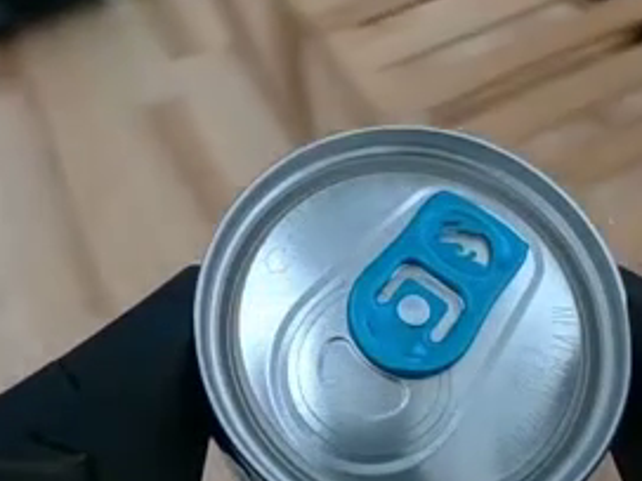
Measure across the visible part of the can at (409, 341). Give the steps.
Real size ≈ 5.0 cm
Edges: (209, 392), (621, 289)
Apparent size = √((621 − 209)² + (392 − 289)²) = 425 px
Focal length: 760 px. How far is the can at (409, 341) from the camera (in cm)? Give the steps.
Distance = focal length × real size ÷ apparent size = 760 × 5.0 ÷ 425 = 8.9 cm
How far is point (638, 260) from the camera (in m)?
0.240
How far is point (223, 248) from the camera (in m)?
0.093
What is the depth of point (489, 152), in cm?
9.9
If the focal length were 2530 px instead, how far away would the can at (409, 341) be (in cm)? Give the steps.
Distance = focal length × real size ÷ apparent size = 2530 × 5.0 ÷ 425 = 29.8 cm
